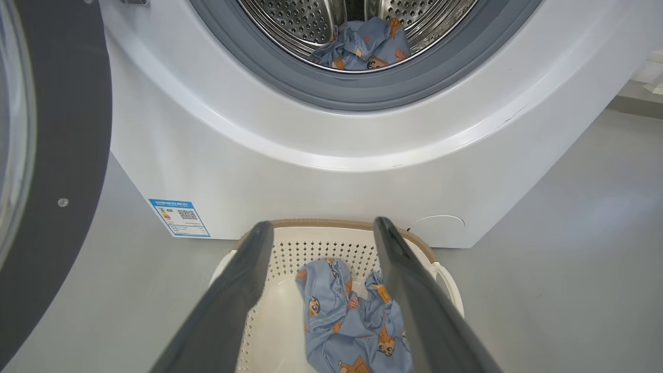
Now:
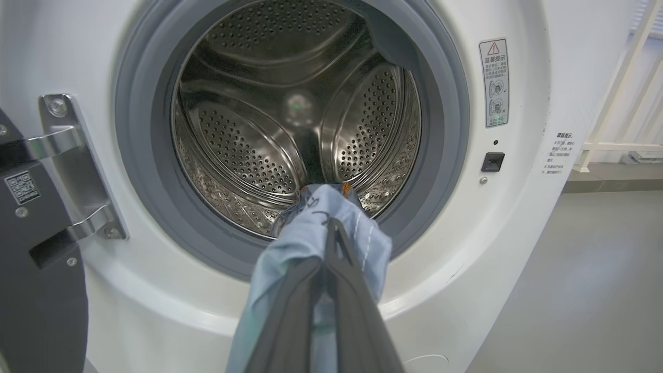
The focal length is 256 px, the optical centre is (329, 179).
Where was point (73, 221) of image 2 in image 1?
out of view
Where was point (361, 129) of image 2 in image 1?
out of view
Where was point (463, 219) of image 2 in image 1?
[548, 46]
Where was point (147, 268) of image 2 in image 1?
[171, 51]
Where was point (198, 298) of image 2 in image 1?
[226, 101]
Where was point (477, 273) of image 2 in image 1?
[537, 121]
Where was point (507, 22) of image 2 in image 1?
out of view
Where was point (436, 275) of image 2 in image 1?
[489, 118]
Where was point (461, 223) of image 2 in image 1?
[543, 51]
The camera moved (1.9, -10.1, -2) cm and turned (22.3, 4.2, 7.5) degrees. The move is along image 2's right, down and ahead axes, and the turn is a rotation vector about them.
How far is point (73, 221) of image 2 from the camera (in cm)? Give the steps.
In image 1: out of view, so can't triangulate
Estimated depth ≈ 20.8 cm
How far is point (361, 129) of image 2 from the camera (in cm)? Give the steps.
In image 1: out of view, so can't triangulate
Estimated depth ≈ 63.0 cm
